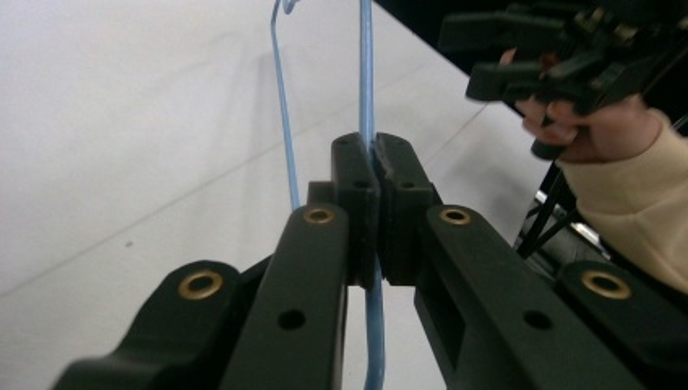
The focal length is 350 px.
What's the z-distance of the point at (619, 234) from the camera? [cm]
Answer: 31 cm
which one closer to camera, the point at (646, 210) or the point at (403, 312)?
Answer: the point at (403, 312)
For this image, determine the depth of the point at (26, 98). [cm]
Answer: 22 cm
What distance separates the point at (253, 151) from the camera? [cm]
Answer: 26 cm
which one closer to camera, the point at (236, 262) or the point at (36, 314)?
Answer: the point at (36, 314)
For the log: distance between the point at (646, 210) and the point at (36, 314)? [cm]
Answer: 41 cm
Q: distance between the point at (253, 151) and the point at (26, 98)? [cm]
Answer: 14 cm
